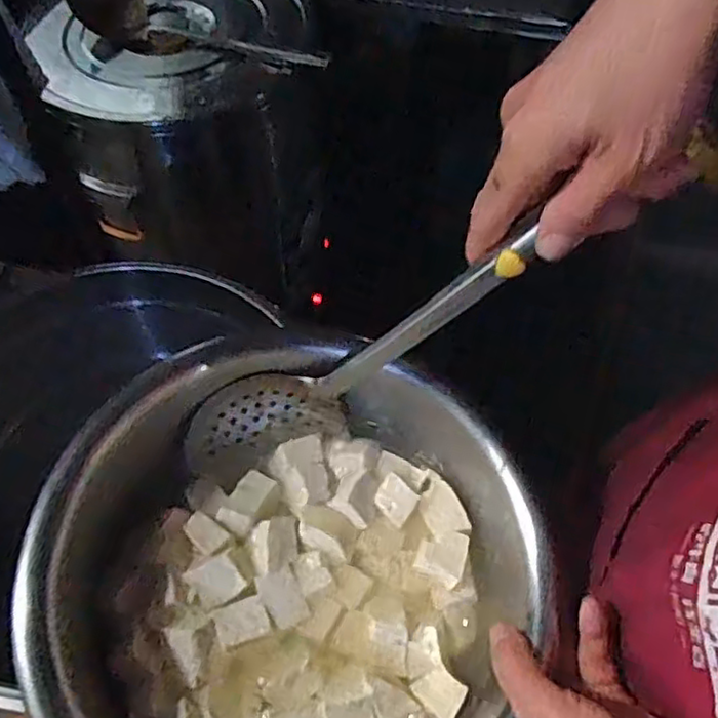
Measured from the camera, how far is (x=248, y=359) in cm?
46.3

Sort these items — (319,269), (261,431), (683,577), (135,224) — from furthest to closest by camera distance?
(319,269), (135,224), (261,431), (683,577)

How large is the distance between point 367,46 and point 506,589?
89.2 cm

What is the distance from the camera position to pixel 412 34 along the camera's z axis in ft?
3.477

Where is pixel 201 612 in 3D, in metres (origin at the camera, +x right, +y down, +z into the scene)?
(-0.100, 0.160, 0.430)

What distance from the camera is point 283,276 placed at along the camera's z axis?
115.6 cm

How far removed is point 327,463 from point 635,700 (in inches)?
9.31

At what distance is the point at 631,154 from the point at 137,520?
0.372m

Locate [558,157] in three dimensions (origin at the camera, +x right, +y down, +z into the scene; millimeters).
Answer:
(91, -92, 308)

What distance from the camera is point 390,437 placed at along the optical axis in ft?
1.641

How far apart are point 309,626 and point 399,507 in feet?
0.317

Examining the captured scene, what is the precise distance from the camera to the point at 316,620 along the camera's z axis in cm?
44.1

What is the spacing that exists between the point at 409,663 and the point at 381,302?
0.861m

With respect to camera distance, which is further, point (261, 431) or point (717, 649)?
point (261, 431)

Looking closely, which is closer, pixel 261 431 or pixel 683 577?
pixel 683 577

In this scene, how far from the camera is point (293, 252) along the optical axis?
1.134 m

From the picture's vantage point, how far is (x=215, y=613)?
1.410 feet

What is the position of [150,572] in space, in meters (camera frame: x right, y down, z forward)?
(-0.137, 0.140, 0.445)

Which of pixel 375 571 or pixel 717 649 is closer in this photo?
pixel 717 649

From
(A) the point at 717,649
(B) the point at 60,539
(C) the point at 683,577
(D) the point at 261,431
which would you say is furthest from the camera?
(D) the point at 261,431

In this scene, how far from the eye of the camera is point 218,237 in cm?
105.6

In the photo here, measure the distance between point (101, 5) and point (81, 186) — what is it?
0.255 m

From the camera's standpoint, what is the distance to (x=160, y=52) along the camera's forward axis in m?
0.910
